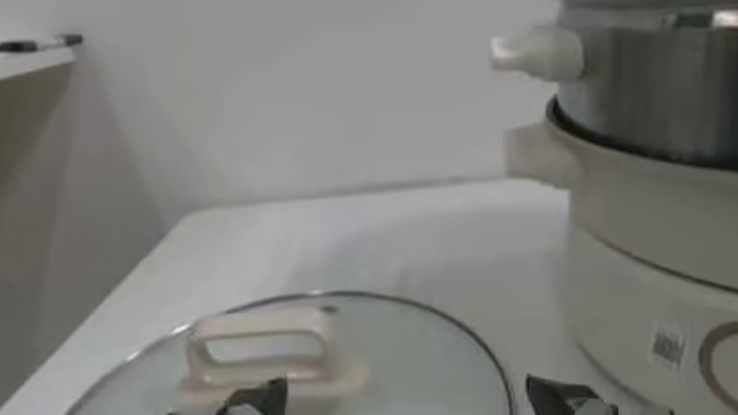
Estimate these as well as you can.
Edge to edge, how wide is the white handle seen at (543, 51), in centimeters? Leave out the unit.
4.6

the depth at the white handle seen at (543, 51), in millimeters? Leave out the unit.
300

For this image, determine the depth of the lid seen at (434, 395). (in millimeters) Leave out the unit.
360

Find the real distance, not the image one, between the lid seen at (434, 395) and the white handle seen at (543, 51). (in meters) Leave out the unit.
0.203

